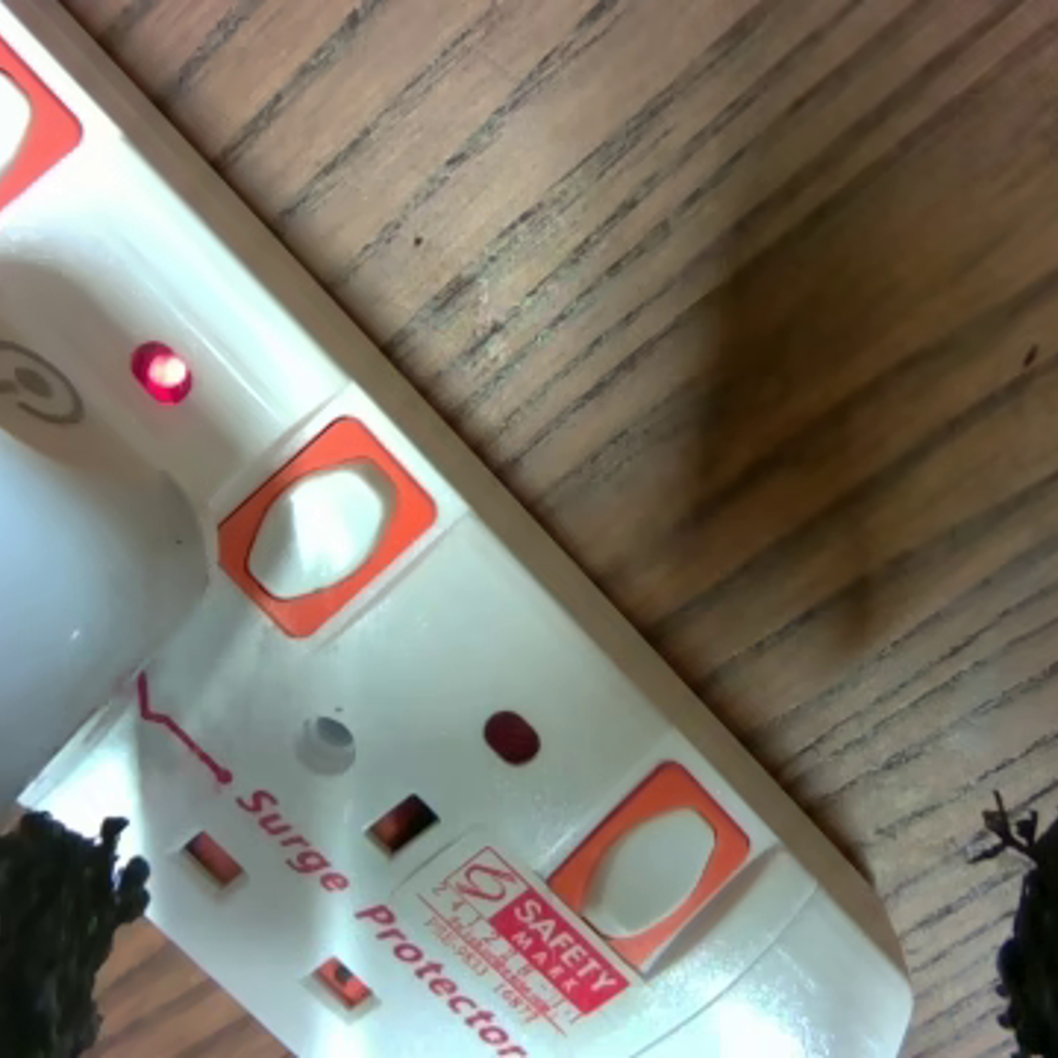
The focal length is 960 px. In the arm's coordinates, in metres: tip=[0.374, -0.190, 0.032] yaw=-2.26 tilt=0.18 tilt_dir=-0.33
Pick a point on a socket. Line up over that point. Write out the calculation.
Socket: at (374, 794)
Spot straight below the gripper: (577, 794)
Offset right in the picture ~ -0.024 m
Offset up in the picture ~ -0.001 m
Picture right, in the arm's axes = (cos(yaw), sin(yaw)) = (cos(-2.26), sin(-2.26)) = (-0.636, -0.772)
Picture up, in the arm's axes = (-sin(yaw), cos(yaw)) = (0.772, -0.636)
Move = offset right * picture right + offset up * picture up = -0.024 * (-0.636, -0.772) + (-0.001) * (0.772, -0.636) = (0.014, 0.019) m
Target = tip + move = (0.374, -0.190) + (0.014, 0.019) = (0.388, -0.171) m
Distance to move = sqrt(0.014**2 + 0.019**2) = 0.024 m
Lined up to begin with (within 0.02 m)? 0.024 >= 0.02, so no
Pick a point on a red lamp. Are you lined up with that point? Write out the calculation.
Red lamp: at (166, 374)
Spot straight below the gripper: (577, 794)
Offset right in the picture ~ -0.044 m
Offset up in the picture ~ 0.048 m
Picture right, in the arm's axes = (cos(yaw), sin(yaw)) = (cos(-2.26), sin(-2.26)) = (-0.636, -0.772)
Picture up, in the arm's axes = (-sin(yaw), cos(yaw)) = (0.772, -0.636)
Move = offset right * picture right + offset up * picture up = -0.044 * (-0.636, -0.772) + 0.048 * (0.772, -0.636) = (0.065, 0.003) m
Target = tip + move = (0.374, -0.190) + (0.065, 0.003) = (0.439, -0.187) m
Distance to move = sqrt(0.065**2 + 0.003**2) = 0.065 m
Lined up (within 0.02 m)? 0.065 >= 0.02, so no
